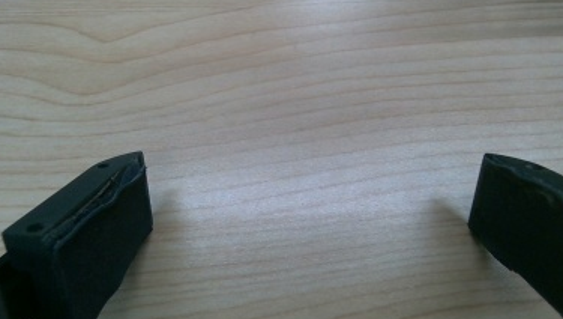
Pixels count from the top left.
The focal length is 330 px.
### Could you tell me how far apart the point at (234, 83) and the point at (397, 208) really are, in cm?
7.0 cm

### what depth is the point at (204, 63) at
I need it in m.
0.122 m

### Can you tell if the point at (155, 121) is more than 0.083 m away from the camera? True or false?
true

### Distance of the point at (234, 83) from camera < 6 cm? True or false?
false

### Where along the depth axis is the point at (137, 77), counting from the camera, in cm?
11.9 cm

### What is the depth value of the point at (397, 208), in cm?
10.0 cm

